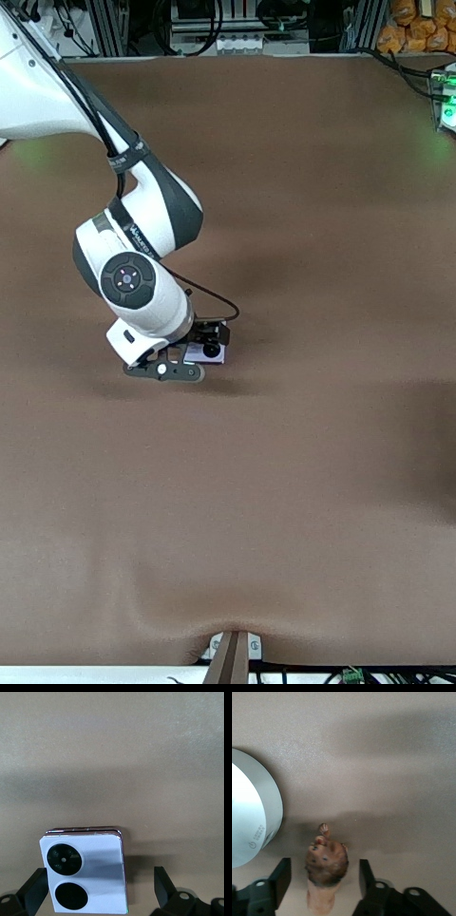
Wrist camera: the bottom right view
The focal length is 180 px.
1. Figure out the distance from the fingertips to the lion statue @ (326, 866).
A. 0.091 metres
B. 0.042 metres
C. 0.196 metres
B
